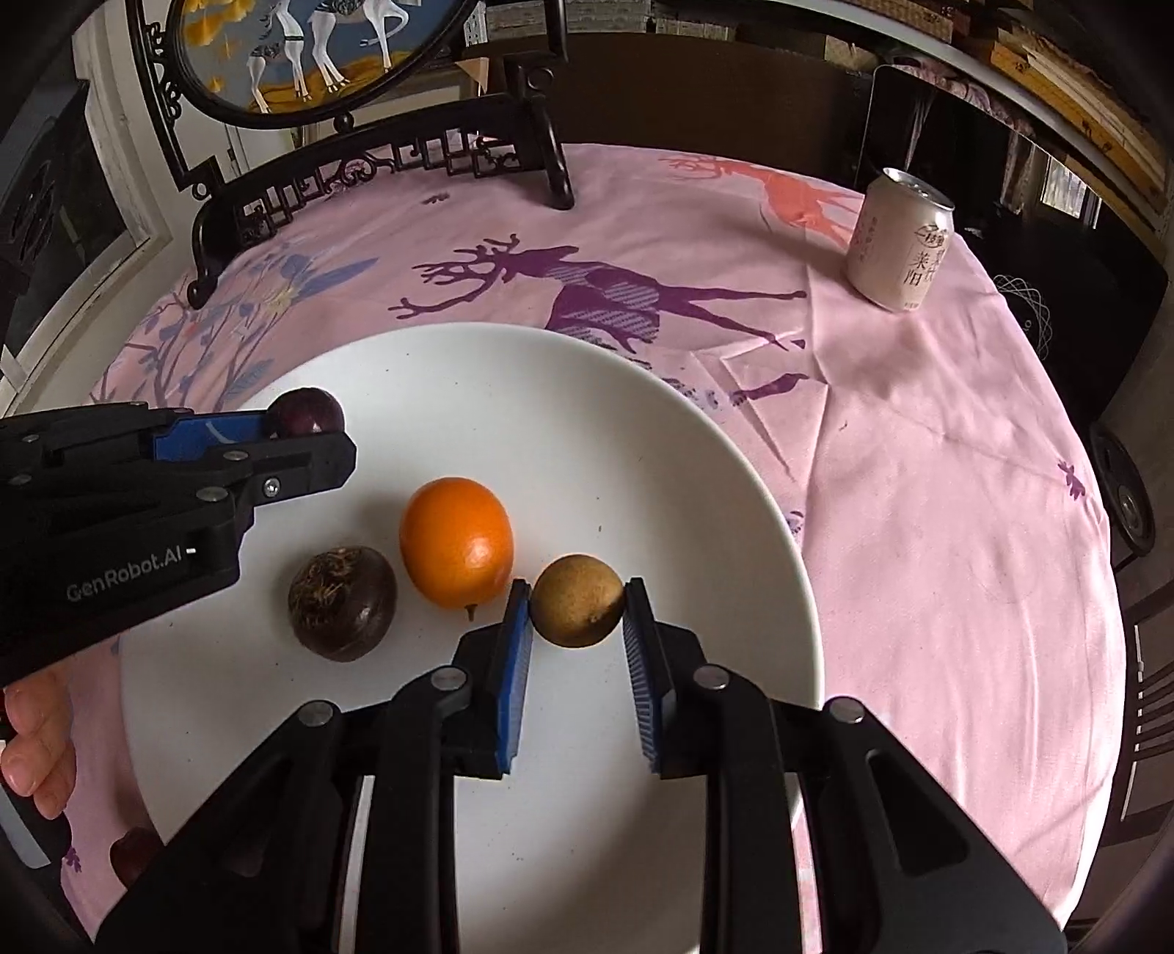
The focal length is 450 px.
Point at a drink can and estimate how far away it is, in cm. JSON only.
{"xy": [902, 233], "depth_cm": 19.2}
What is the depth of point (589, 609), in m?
0.107
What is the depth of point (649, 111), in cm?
72.9
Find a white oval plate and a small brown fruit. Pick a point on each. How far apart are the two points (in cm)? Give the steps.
White oval plate: at (580, 853), depth ≈ 10.0 cm
Small brown fruit: at (577, 601), depth ≈ 10.7 cm
Difference in the image plane ≈ 8.1 cm
Depth difference = 10.7 - 10.0 = 0.7 cm
Distance = √(difference in the image plane² + depth difference²) = √(8.1² + 0.7²) = 8.1 cm
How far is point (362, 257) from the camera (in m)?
0.284
